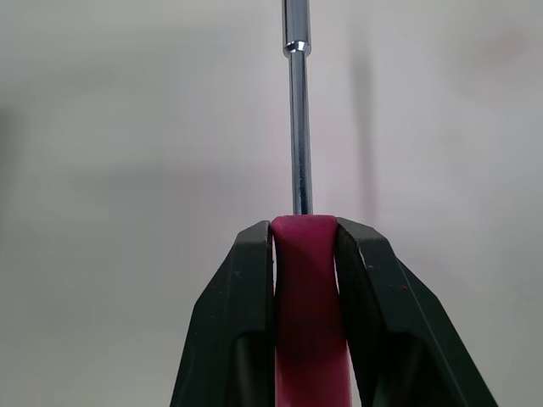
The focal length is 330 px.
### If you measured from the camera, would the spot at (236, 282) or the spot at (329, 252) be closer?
The spot at (236, 282)

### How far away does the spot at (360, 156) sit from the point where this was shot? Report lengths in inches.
5.9 inches

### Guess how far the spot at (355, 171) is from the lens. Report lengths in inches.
5.8 inches

